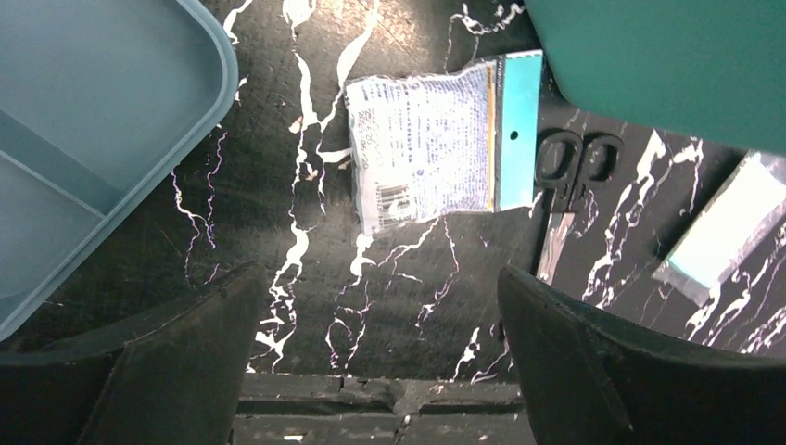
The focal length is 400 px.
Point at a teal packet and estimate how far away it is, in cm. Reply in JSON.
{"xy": [443, 127], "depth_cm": 18.2}
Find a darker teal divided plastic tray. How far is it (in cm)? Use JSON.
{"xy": [119, 67], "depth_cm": 14.5}
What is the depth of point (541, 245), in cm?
24.7
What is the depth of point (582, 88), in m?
0.19
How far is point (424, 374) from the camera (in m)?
0.26
